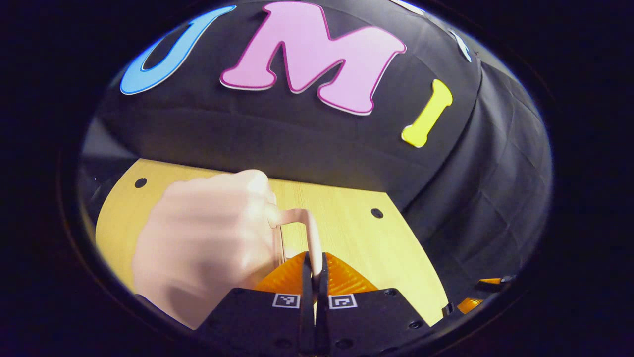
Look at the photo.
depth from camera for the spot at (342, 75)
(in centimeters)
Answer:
26.0 cm
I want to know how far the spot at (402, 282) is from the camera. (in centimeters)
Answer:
31.2 cm
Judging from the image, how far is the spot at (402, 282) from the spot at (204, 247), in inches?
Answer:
18.7 in
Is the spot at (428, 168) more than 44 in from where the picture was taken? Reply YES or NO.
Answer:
NO
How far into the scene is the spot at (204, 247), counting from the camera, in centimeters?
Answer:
11.9 cm
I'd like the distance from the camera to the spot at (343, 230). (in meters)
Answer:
0.463 m
